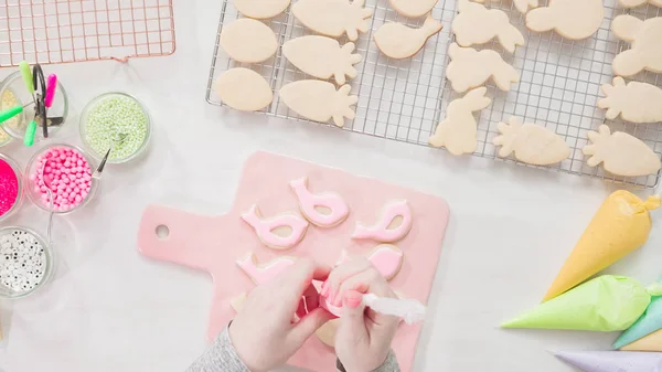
The z-distance from the camera to the bunny-shaped cookie located at (461, 123) is 112 cm.
The camera's distance to the pink frosted cookie located at (277, 229) comes out to 115 cm.
From the jar of green sprinkles located at (115, 127) to the pink frosted cookie located at (277, 229) it is 23 cm.
Measured point to point, the bunny-shaped cookie located at (461, 123) and the baked sugar cookie located at (322, 57) are 18 cm apart.
